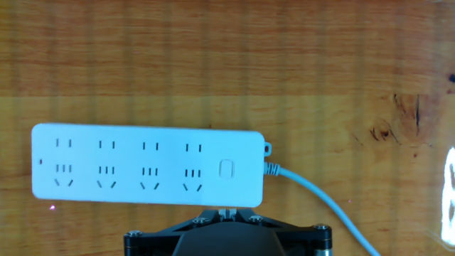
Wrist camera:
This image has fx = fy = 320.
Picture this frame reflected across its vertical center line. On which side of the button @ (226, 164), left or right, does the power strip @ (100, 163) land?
right

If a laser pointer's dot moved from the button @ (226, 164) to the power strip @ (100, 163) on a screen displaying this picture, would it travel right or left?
left

